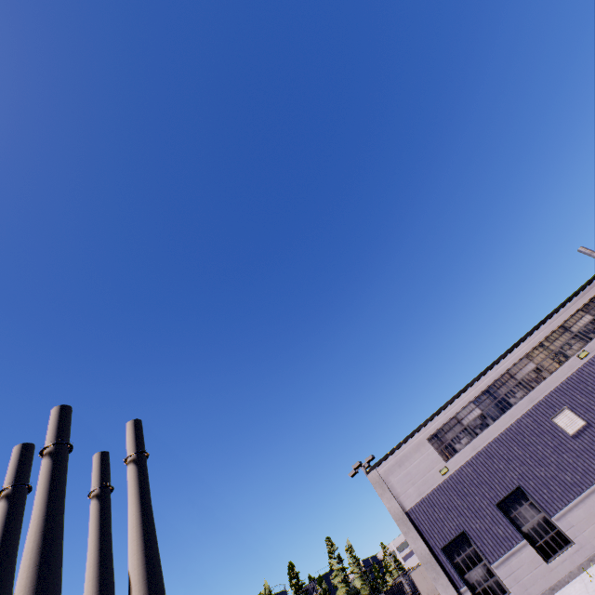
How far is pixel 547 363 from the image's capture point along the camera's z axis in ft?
53.2

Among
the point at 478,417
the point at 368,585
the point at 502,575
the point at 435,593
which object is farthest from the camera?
the point at 368,585

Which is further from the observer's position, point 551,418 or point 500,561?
point 551,418

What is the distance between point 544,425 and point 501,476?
336 centimetres

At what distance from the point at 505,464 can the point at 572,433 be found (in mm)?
3377

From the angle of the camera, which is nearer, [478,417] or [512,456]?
[512,456]

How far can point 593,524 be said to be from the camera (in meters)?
12.7

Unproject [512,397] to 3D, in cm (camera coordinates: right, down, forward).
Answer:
(1180, 548, 1631)

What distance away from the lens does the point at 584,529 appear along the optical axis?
12.8 meters

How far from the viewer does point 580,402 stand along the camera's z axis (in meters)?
14.7

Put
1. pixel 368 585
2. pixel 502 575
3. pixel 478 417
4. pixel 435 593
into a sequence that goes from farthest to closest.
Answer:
pixel 368 585 > pixel 435 593 > pixel 478 417 > pixel 502 575

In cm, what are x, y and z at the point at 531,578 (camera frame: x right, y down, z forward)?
(1014, 1220, 1291)

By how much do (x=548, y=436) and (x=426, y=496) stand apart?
6849 mm

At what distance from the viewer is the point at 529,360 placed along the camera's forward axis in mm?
16688

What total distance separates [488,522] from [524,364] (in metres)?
8.24

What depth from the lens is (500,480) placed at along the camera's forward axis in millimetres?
14898

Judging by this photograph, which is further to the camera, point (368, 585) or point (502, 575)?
point (368, 585)

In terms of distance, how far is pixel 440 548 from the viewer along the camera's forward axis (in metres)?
14.9

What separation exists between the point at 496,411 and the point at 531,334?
487cm

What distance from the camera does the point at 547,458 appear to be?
1438 centimetres

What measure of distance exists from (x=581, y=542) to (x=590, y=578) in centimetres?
177

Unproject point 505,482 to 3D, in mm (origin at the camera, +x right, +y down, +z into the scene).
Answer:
(10313, 9205, 14766)

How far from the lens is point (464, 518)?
1495 centimetres
